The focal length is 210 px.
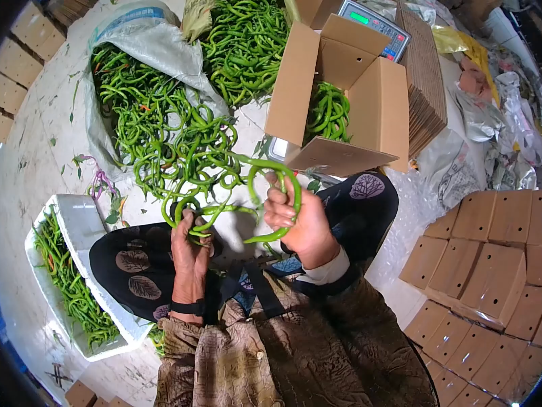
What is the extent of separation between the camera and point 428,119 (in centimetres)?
44.2

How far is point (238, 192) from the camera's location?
0.728m

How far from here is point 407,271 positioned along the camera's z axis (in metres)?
0.789

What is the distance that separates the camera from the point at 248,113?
2.385ft

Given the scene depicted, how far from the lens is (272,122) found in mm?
372

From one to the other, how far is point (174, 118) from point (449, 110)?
1521 mm

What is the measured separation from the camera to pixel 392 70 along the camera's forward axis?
16.72 inches

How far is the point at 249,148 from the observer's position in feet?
2.388

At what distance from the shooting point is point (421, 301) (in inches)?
32.93

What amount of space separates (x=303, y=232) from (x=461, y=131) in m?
1.380

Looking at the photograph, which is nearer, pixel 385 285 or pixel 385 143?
pixel 385 143

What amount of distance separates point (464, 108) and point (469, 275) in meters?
1.153

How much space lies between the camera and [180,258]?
0.334m

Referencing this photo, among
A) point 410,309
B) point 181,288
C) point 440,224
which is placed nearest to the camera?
point 181,288

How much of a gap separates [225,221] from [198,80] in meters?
0.480

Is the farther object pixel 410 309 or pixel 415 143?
pixel 410 309

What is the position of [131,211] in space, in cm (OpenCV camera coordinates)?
(-54.4, 3.8, 68.3)

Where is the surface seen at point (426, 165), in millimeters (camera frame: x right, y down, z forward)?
(673, -155, 712)

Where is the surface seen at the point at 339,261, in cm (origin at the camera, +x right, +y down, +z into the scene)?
(10.1, 8.8, 29.4)

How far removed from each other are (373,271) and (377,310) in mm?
511

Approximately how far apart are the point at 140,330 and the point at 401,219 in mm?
1101

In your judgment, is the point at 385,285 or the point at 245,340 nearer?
the point at 245,340

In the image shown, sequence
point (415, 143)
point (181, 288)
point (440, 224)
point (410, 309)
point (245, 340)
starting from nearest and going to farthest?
1. point (245, 340)
2. point (181, 288)
3. point (415, 143)
4. point (440, 224)
5. point (410, 309)
